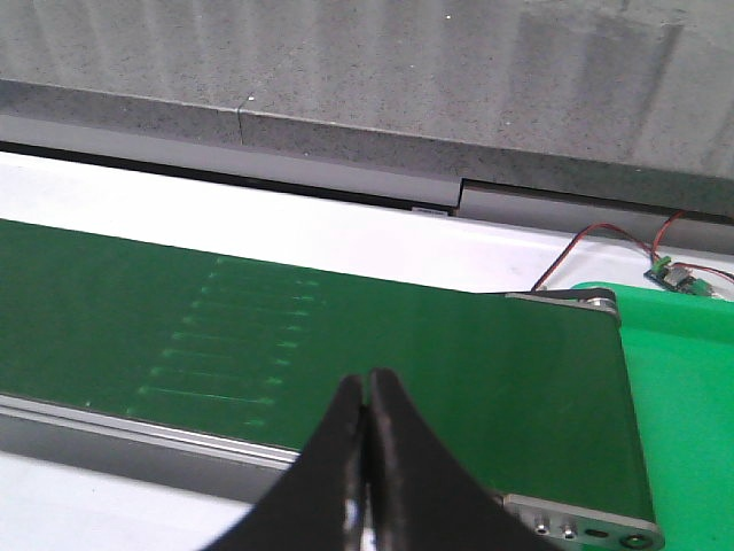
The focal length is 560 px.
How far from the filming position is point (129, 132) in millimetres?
607

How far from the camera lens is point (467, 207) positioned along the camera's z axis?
0.595 meters

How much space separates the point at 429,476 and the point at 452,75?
626mm

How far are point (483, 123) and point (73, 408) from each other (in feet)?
1.404

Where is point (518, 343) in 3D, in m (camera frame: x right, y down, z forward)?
(0.104, 0.054, 0.377)

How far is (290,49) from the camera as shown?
0.680 m

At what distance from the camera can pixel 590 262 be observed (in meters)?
0.552

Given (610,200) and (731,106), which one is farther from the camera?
(731,106)

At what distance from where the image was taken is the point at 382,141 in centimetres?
54.5

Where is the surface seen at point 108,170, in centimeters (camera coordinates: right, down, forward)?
(-28.7, -10.3, 64.0)

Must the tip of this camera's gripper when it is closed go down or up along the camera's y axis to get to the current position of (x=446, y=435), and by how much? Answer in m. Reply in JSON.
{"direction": "down", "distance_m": 0.067}

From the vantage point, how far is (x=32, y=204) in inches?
23.18

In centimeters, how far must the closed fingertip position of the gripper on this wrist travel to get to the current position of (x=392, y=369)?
24.4

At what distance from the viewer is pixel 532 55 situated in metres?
0.704

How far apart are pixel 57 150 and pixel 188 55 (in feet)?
0.610

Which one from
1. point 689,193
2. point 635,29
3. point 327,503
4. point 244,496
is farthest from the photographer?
point 635,29

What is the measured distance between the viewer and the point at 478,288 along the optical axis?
0.520 m

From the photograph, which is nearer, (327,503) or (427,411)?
(327,503)

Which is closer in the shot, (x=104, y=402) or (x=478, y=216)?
(x=104, y=402)

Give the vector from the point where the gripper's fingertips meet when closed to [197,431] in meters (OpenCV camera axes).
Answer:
(-0.097, 0.064, 0.205)

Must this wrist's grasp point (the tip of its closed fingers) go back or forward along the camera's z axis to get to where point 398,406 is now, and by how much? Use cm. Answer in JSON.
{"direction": "back", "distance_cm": 2.1}

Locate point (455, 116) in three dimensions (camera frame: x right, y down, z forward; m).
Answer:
(0.093, -0.146, 0.567)

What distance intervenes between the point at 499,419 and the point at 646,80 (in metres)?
0.505

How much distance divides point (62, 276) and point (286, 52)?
393mm

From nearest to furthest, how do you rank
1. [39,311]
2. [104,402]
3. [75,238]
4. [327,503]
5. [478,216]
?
[327,503], [104,402], [39,311], [75,238], [478,216]

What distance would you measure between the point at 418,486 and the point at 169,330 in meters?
0.331

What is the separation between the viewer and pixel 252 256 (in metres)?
0.542
